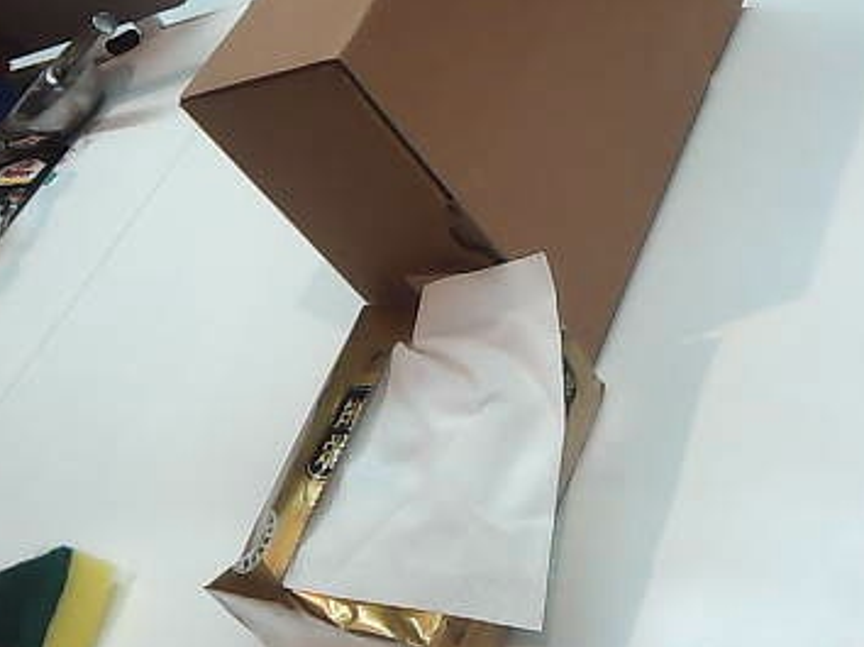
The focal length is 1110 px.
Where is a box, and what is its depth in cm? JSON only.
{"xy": [460, 84], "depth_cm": 39.1}
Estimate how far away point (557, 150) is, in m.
0.432
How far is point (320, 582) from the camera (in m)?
0.369
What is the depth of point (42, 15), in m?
1.064
